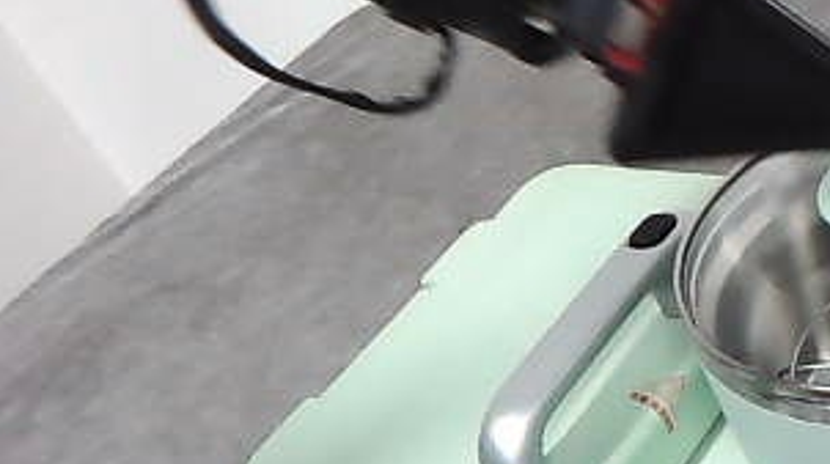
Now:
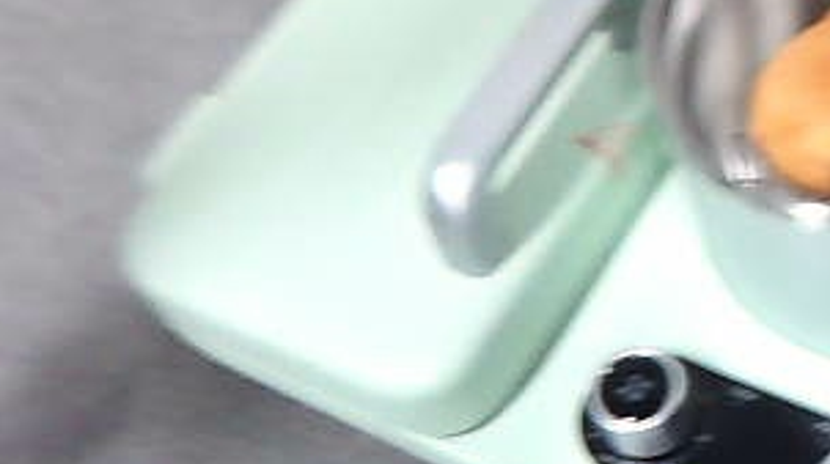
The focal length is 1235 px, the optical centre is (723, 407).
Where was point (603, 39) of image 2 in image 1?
[655, 303]
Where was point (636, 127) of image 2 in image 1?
[688, 382]
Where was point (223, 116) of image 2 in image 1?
[317, 410]
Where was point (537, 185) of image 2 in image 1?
[586, 435]
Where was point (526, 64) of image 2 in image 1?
[573, 326]
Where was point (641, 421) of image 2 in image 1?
out of view
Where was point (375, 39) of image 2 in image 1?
[454, 335]
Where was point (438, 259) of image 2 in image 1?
out of view
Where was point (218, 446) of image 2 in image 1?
out of view
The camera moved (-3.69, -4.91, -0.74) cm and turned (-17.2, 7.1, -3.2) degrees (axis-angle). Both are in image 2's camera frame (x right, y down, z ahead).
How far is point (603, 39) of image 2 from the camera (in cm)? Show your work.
Same point in image 1: (655, 303)
Lens distortion: small
With the camera's turn undone = (655, 303) rotated by (17.2, -7.1, 3.2) degrees = (505, -106)
Shift in y = -106 - 39 = -145 px
Pixels from centre = -106 - 407 = -513 px
Depth = (focal length * move down - pixels from centre * move ahead) / shift = (1235 * (-4.91) - (-513) * (-0.74)) / (-145) = (-6063.85 - 379.62) / (-145) = -6443.47 / (-145) = 44.4 cm
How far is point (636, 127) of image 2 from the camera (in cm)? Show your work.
Same point in image 1: (688, 382)
Lens distortion: small
With the camera's turn undone = (688, 382) rotated by (17.2, -7.1, 3.2) degrees = (539, -12)
Shift in y = -12 - 127 = -139 px
Pixels from centre = -12 - 407 = -419 px
Depth = (focal length * move down - pixels from centre * move ahead) / shift = (1235 * (-4.91) - (-419) * (-0.74)) / (-139) = (-6063.85 - 310.06) / (-139) = -6373.91 / (-139) = 45.9 cm
